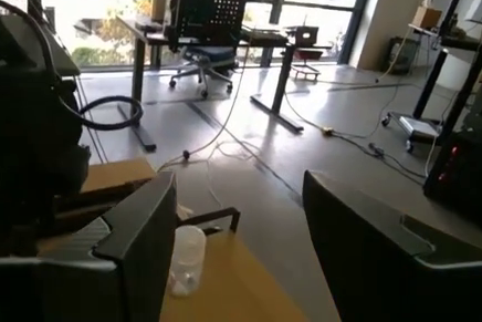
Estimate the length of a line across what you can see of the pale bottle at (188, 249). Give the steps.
True size ≈ 7.0 cm
Edges: (182, 295), (192, 225)
Apparent size = √((192 - 182)² + (295 - 225)²) = 71 px
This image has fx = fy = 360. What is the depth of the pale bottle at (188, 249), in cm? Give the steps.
Distance from the camera = focal length · true size / apparent size = 360 · 7.0 / 71 = 35.5 cm
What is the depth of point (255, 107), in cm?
333.2
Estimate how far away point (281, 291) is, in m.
0.36
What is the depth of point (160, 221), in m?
0.08
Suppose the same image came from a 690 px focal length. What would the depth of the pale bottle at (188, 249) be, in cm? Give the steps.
Distance from the camera = focal length · true size / apparent size = 690 · 7.0 / 71 = 68.0 cm
